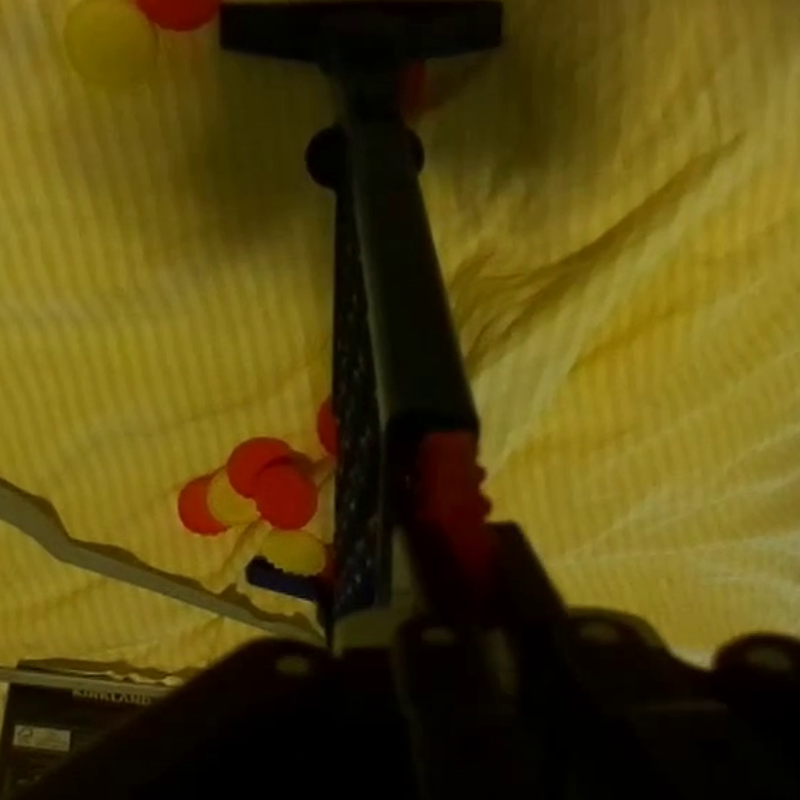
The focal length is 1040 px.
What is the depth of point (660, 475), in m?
0.480
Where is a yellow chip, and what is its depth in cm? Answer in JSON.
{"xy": [108, 33], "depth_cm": 36.1}
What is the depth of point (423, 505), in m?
0.167
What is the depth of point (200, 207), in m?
0.404
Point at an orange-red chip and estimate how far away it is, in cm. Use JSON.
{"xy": [195, 516], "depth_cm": 49.5}
